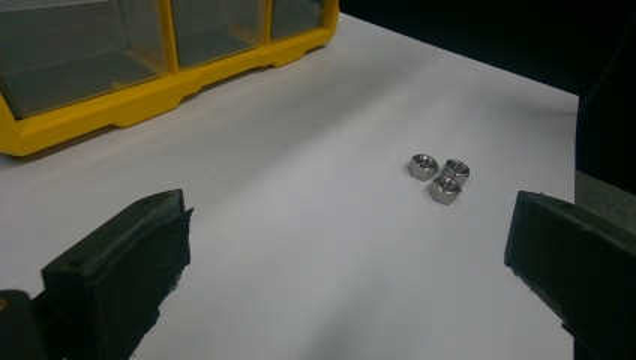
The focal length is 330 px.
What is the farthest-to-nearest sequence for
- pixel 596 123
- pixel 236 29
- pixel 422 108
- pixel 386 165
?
pixel 596 123
pixel 422 108
pixel 236 29
pixel 386 165

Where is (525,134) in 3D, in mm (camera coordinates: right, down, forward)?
(237, -52, 368)

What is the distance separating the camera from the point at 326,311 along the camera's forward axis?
178 mm

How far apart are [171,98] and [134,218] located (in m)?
0.238

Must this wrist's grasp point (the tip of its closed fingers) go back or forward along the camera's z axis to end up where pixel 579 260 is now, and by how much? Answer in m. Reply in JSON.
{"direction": "back", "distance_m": 0.045}

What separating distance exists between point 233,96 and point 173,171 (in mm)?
119

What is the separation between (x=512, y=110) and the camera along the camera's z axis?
0.410 m

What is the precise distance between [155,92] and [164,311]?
0.180m

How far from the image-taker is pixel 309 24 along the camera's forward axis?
1.382 ft

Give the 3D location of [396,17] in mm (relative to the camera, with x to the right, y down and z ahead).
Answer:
(323, -668, 1328)

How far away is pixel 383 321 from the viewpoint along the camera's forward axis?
0.179 meters

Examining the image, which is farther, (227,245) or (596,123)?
(596,123)

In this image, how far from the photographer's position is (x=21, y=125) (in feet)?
0.681

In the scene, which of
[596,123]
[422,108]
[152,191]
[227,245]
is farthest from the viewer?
[596,123]

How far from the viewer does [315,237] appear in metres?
0.213

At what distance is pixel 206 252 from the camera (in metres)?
0.192

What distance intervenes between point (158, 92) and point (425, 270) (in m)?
0.247

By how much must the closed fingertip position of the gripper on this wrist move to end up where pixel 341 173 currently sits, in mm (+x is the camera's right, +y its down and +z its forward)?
(9, -13, 152)

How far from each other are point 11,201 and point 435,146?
1.075 ft

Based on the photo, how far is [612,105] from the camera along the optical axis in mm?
1166

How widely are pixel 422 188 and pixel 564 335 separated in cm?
13.0

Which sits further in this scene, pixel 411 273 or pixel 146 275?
pixel 411 273

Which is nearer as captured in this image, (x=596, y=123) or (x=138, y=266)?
(x=138, y=266)

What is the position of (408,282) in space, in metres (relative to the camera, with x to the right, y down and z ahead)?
(0.056, 0.063, 0.200)

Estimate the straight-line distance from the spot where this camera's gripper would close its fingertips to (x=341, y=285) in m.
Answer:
0.095

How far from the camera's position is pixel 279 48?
373mm

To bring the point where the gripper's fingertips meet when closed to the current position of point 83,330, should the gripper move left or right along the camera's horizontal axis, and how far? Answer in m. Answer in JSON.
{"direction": "left", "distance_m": 0.051}
